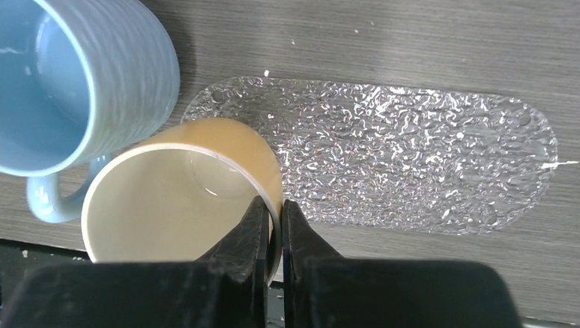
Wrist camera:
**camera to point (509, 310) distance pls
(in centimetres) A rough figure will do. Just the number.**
3

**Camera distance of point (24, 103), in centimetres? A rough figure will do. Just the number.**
20

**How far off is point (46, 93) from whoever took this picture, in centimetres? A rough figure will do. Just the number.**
22

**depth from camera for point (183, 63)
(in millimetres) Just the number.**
244

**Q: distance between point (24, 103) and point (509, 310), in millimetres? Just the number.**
255

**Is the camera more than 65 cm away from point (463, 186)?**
nope

